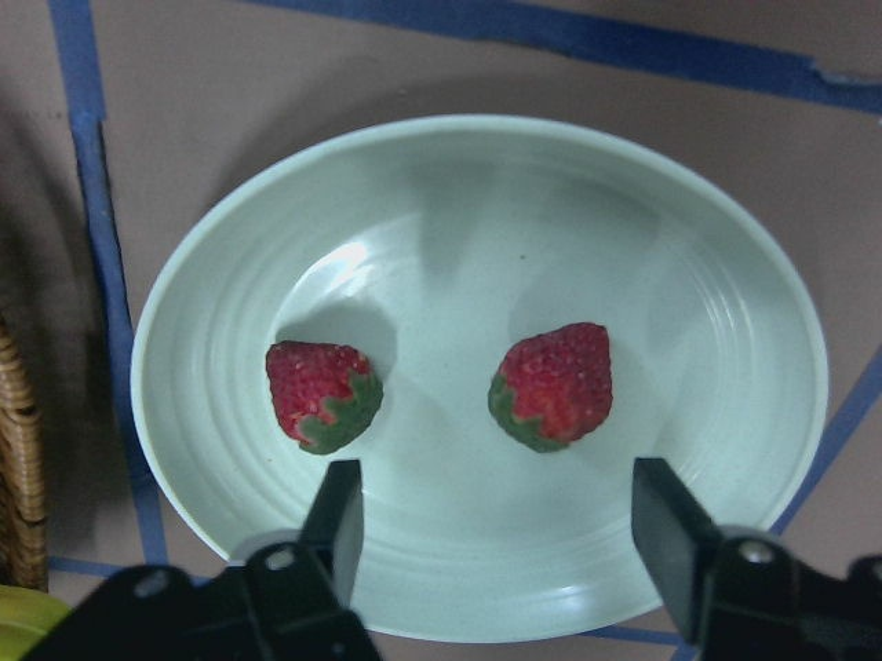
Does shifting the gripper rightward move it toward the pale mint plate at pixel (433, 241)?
No.

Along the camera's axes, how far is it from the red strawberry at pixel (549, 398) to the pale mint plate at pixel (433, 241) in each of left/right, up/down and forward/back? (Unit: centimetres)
Left 3.1 cm, up 4.2 cm and back 0.6 cm.

